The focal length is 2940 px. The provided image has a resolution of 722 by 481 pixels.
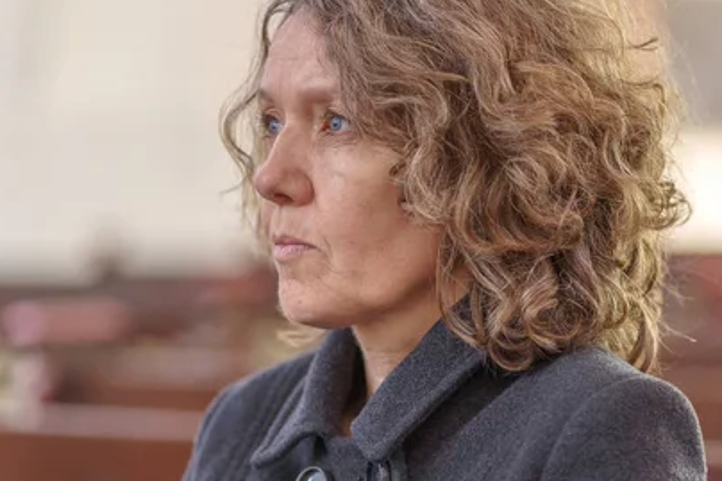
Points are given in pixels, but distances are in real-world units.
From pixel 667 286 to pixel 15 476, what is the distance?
4.07m

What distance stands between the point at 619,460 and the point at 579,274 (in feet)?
1.22

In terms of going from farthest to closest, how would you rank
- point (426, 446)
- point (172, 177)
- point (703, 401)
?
point (172, 177), point (703, 401), point (426, 446)

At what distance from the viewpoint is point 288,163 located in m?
2.73

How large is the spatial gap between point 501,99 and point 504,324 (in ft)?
0.67

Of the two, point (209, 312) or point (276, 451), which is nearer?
point (276, 451)

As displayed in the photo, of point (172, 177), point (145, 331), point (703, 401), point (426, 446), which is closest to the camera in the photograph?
point (426, 446)

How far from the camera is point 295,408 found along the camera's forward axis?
3031mm

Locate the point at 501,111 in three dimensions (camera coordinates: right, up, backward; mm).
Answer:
(123, 113, -2587)

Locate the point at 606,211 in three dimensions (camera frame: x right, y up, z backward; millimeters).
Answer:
(225, 26, -2692)

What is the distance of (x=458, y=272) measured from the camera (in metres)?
2.70

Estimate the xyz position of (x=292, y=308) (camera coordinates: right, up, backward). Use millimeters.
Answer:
(-64, -63, -2729)

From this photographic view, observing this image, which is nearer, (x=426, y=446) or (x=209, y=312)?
(x=426, y=446)

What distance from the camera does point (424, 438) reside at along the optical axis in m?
2.66

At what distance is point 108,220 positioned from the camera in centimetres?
1530

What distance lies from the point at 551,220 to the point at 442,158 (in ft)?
0.40

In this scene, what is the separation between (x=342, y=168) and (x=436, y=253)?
0.12m

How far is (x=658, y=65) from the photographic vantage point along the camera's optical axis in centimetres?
293

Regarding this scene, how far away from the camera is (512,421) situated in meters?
2.51

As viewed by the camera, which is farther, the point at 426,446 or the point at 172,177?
the point at 172,177

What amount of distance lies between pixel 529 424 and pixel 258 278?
7232mm

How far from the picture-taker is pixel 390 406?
8.77 feet

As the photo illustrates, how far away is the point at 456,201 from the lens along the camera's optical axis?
2580 mm
